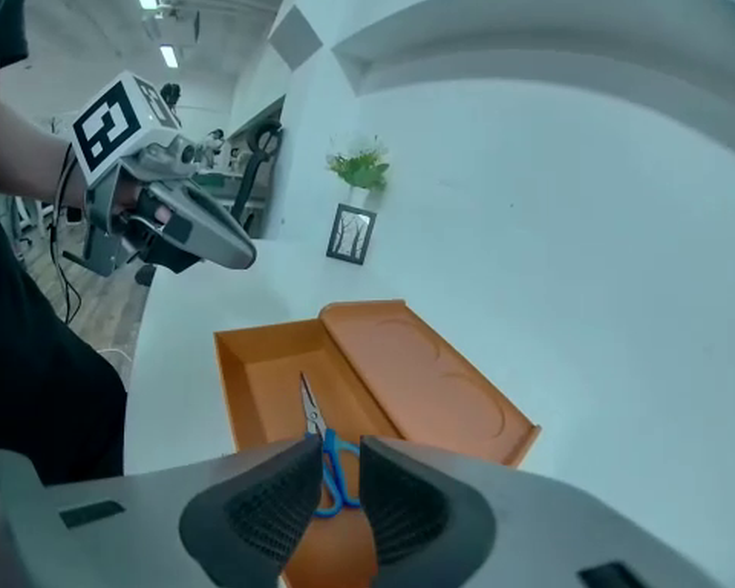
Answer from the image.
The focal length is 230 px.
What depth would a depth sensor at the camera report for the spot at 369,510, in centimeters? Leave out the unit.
8.6
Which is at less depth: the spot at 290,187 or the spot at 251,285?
spot at 251,285
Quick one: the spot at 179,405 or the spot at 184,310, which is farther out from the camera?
spot at 184,310
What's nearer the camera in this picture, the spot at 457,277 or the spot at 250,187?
spot at 457,277
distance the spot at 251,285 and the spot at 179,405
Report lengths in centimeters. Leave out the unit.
32.7
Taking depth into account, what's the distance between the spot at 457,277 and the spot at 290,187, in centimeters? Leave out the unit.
89.8
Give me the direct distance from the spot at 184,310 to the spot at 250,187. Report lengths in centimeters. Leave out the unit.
101.0
